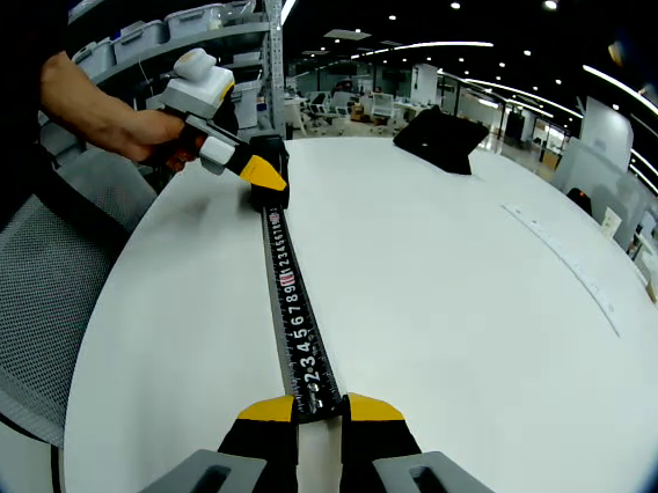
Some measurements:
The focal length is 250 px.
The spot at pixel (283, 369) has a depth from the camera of 12.8 centimeters.
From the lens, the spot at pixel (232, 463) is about 4.3 centimeters away.
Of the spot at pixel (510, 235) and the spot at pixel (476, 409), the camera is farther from the spot at pixel (510, 235).
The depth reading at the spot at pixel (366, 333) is 15.2 centimeters.
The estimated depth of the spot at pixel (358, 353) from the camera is 14.1 centimeters.
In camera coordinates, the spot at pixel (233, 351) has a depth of 13.7 centimeters.
